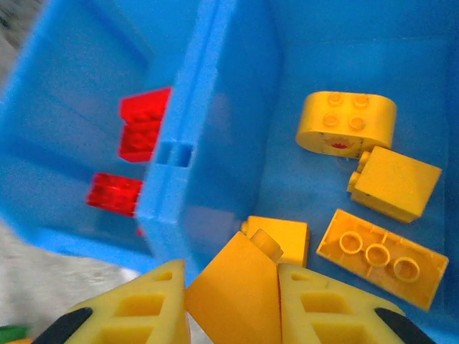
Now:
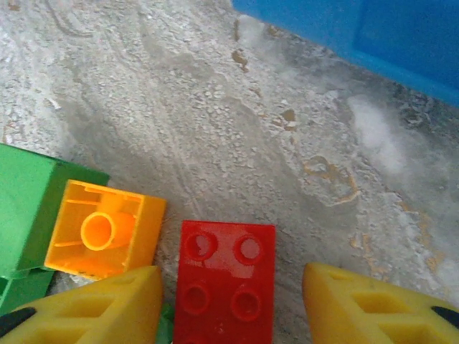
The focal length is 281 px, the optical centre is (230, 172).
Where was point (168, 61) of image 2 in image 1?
[51, 261]
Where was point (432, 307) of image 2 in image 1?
on the gripper
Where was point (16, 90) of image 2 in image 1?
out of view
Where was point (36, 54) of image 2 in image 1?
out of view
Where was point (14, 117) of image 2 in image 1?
out of view
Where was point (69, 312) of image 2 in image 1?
on the gripper
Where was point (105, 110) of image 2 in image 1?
[27, 293]
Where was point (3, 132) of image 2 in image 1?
out of view
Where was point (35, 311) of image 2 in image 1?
on the gripper
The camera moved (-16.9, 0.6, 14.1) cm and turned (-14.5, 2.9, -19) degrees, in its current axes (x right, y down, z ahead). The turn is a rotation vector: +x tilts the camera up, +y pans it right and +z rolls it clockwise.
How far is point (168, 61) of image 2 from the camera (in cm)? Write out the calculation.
In image 1: (51, 261)
Lens distortion: small
With the camera's turn undone = (51, 261) rotated by (14.5, -2.9, 19) degrees = (26, 125)
Parallax in x = 26 - 168 = -142 px
Pixels from centre = 26 - 230 = -204 px
Depth = (focal length * move right - pixels from centre * move ahead) / parallax = (281 * (-16.9) - (-204) * 14.1) / (-142) = (-4748.9 - (-2876.4)) / (-142) = -1872.5 / (-142) = 13.2 cm
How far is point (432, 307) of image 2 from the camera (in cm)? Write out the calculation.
In image 1: it moves with the camera, so can't triangulate
Estimated depth ≈ 6.2 cm
